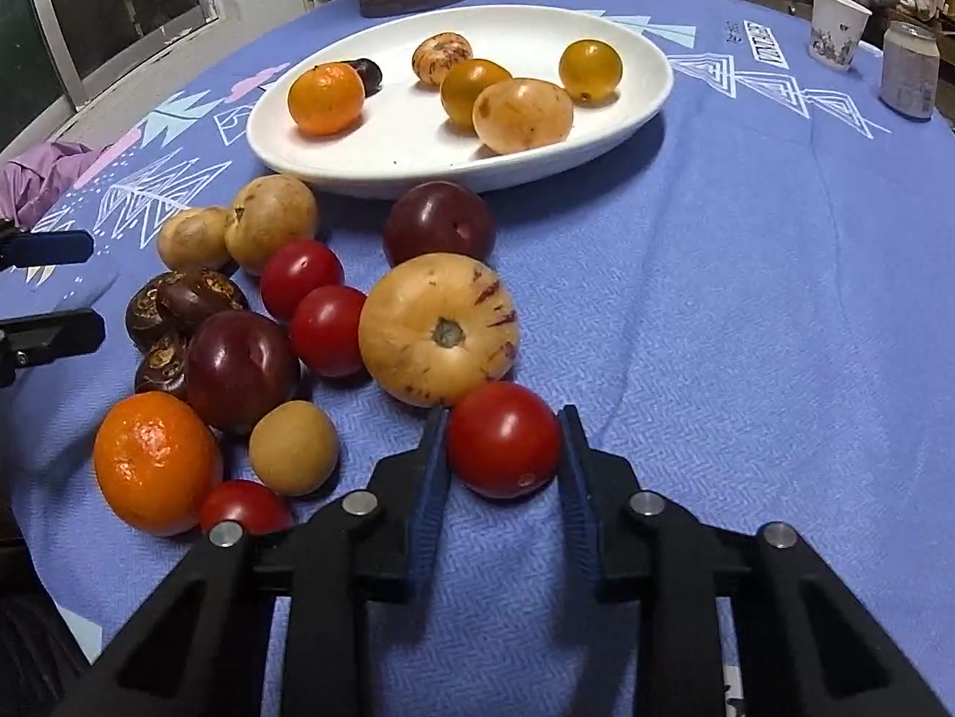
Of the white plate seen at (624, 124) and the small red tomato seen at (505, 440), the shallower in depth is the small red tomato.
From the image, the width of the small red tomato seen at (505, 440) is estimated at 2.8 cm.
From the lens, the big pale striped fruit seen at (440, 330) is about 12.1 cm away.
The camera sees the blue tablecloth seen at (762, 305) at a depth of 15.0 cm.
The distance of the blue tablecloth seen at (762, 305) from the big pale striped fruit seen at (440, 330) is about 12.1 cm.
